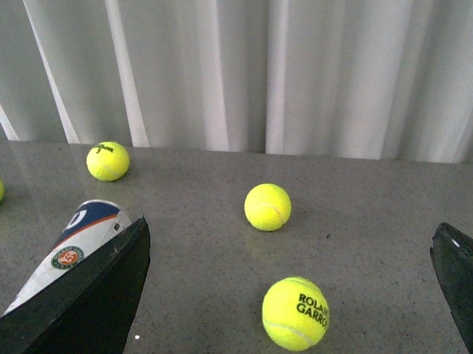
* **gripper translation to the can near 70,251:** left by 20.1 centimeters, down by 18.9 centimeters, forward by 17.1 centimeters
